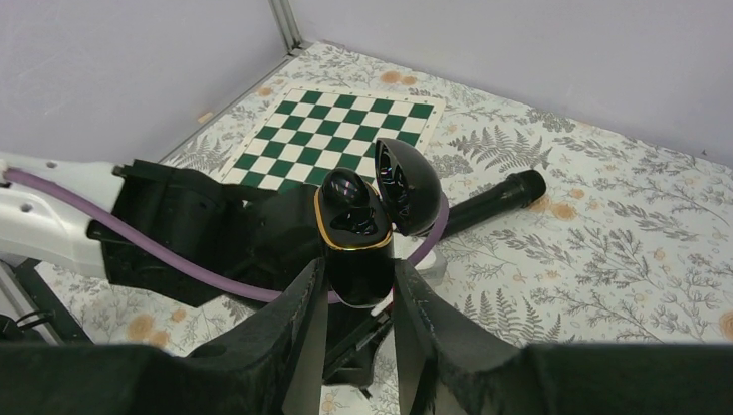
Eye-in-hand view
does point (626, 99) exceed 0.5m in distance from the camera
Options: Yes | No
Yes
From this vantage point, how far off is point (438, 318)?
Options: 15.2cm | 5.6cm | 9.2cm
9.2cm
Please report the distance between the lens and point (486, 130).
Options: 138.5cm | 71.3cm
71.3cm
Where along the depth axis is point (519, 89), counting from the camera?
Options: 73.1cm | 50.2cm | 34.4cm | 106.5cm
73.1cm
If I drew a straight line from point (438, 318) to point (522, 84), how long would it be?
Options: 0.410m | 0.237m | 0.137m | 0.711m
0.711m
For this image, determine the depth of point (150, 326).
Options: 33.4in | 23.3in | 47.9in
23.3in
